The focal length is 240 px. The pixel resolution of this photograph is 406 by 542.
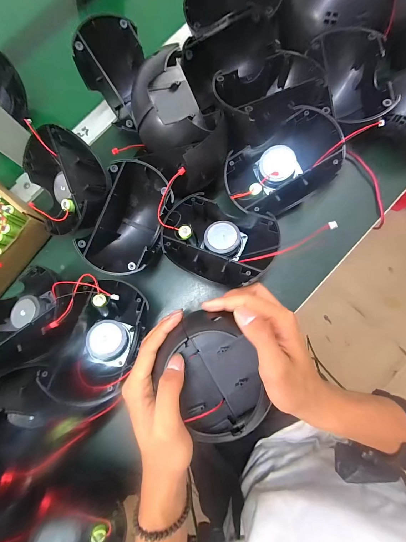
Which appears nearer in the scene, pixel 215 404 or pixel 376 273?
pixel 215 404

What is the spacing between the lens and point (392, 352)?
974 mm

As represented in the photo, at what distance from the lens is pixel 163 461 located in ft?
0.67

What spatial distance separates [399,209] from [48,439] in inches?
52.47

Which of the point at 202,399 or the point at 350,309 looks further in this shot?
the point at 350,309

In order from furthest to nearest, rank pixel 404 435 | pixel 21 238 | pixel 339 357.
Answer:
pixel 339 357 → pixel 21 238 → pixel 404 435

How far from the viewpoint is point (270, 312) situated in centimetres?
23.2

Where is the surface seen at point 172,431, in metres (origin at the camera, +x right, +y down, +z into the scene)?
(-0.026, 0.135, 0.200)

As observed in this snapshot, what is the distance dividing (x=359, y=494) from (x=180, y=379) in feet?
0.98

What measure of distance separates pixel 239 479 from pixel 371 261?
38.95 inches

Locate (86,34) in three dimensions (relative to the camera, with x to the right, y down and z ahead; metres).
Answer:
(-0.144, -0.292, 0.296)

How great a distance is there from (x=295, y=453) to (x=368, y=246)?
3.119 ft

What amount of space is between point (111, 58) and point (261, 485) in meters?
0.63

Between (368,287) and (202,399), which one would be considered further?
(368,287)

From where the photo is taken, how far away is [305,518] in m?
0.27

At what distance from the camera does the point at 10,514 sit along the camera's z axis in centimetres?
23.4

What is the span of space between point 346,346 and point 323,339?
99mm

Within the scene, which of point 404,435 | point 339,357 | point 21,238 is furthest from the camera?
point 339,357

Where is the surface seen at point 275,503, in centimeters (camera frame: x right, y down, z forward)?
(9.1, 29.3, 30.2)

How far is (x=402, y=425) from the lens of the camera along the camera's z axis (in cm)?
24.1

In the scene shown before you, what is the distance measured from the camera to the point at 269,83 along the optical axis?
0.33 metres

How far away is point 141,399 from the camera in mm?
225

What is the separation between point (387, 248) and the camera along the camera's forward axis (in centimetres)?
102.6
